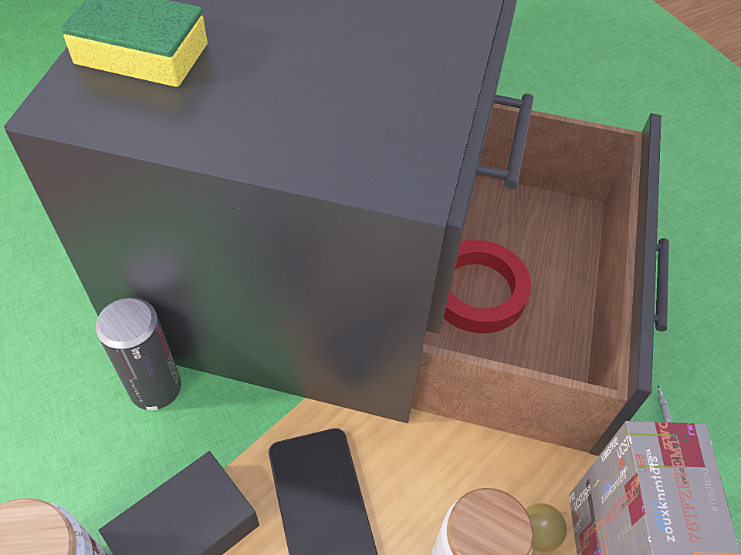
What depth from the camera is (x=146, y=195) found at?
0.54m

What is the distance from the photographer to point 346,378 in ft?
2.29

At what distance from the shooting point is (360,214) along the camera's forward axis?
1.635ft

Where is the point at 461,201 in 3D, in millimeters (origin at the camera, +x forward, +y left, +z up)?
(513, -64, 53)

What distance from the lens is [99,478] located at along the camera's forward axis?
2.298 feet

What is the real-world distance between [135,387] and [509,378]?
1.146 feet

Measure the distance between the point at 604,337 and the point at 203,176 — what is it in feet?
1.44

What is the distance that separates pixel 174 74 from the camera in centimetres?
54.5

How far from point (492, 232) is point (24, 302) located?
53.9 centimetres

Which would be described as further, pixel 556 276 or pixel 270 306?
pixel 556 276

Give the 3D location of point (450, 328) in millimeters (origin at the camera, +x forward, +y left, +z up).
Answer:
(798, -87, -56)

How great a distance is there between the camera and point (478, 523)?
574 mm

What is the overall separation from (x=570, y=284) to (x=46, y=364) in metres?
0.58

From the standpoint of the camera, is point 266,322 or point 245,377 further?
point 245,377

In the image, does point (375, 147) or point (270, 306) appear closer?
point (375, 147)

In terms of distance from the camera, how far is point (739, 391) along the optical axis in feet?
2.56

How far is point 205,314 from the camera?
666mm
